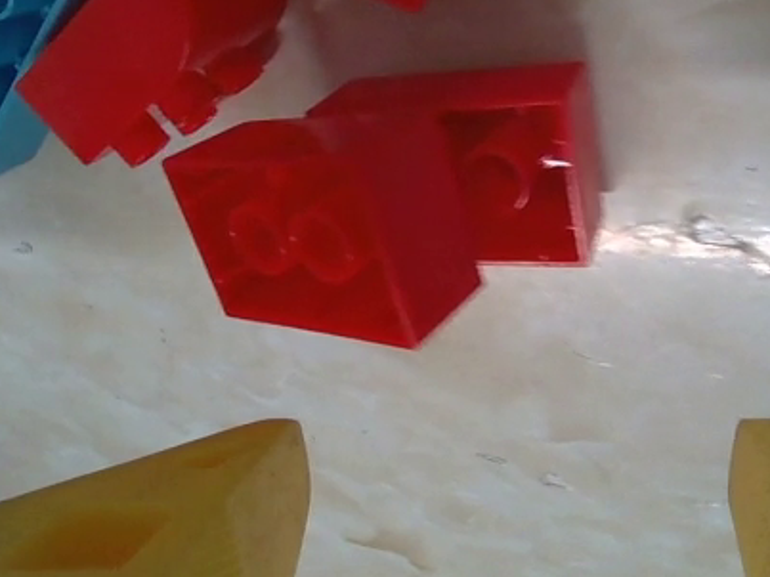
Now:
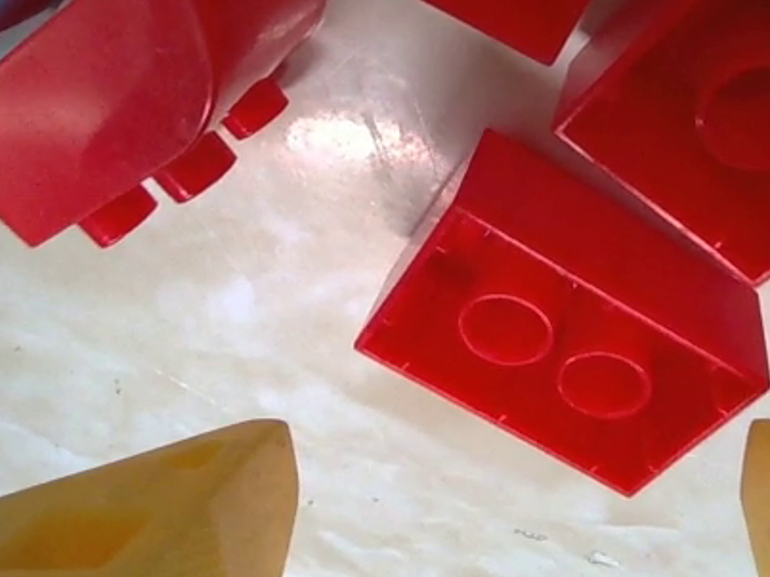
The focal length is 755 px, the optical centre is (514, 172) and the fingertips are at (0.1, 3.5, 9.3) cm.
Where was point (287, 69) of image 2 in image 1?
[264, 51]
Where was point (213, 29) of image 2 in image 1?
out of view
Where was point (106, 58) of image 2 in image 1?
[125, 18]
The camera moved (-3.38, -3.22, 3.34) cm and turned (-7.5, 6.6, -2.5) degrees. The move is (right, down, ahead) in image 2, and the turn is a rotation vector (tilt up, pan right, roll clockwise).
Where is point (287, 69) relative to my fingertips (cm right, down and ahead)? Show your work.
Same point in image 1: (264, 51)
Lens distortion: small
Corrected for the turn = (264, 51) rotated by (7.5, -6.6, 2.5) degrees = (161, -75)
Disparity in y = -75 - 69 = -144 px
Pixels from centre = -75 - 172 = -247 px
Depth = (focal length × move down - pixels from centre × move ahead) / disparity = (755 × (-3.22) - (-247) × 3.34) / (-144) = (-2431.1 - (-824.98)) / (-144) = -1606.12 / (-144) = 11.2 cm
Right of the camera = (x - centre x) × depth / focal length = (287 - 514) × 11.2 / 755 = -3.4 cm
Down from the camera = (y - centre y) × depth / focal length = (69 - 172) × 11.2 / 755 = -1.5 cm
Offset = (right, down, depth) - fingertips = (-3.4, -1.5, 11.2) - (0.1, 3.5, 9.3) = (-3.5, -5.0, 1.9) cm
Between the fingers? no
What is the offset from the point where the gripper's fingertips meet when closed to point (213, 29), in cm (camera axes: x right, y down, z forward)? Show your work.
Same point in image 1: out of view, so can't triangulate
Depth by eye ≈ 7.5 cm
Right of the camera = (x - centre x) × depth / focal length = (213 - 514) × 7.5 / 755 = -3.0 cm
Down from the camera = (y - centre y) × depth / focal length = (29 - 172) × 7.5 / 755 = -1.4 cm
Offset = (right, down, depth) - fingertips = (-3.0, -1.4, 7.5) - (0.1, 3.5, 9.3) = (-3.1, -4.9, -1.8) cm
Between the fingers? no
